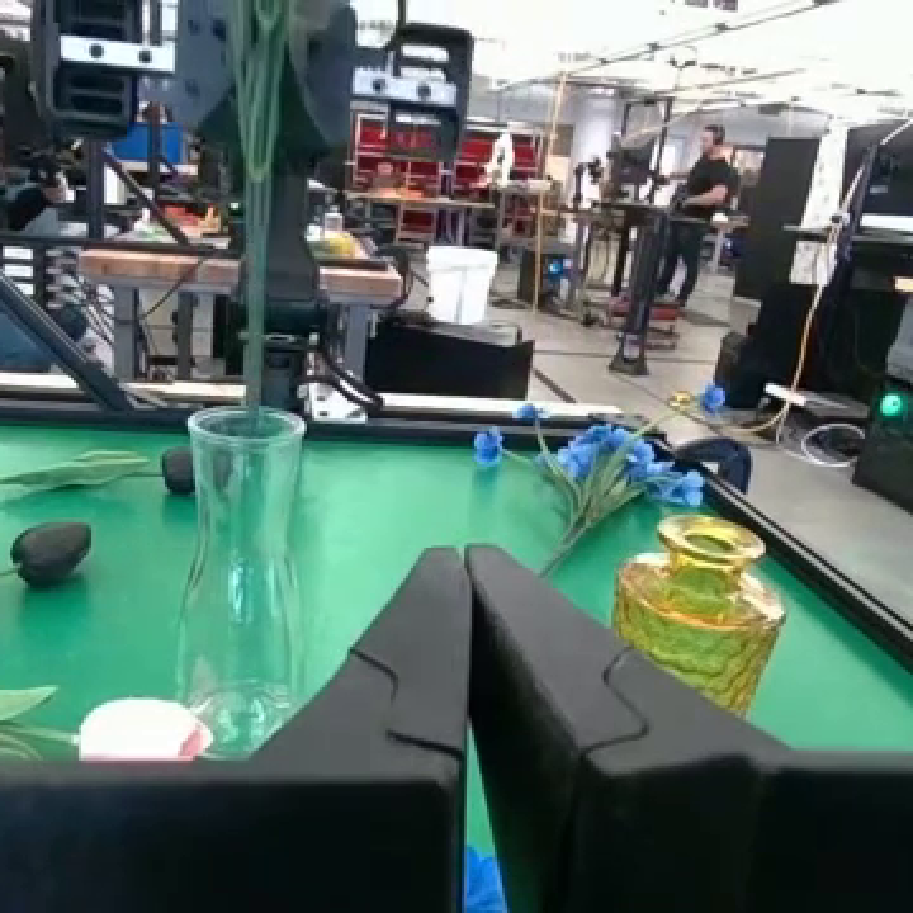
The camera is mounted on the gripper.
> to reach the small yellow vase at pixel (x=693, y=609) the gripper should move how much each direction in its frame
12.9 centimeters right, 13.2 centimeters down and 20.9 centimeters forward.
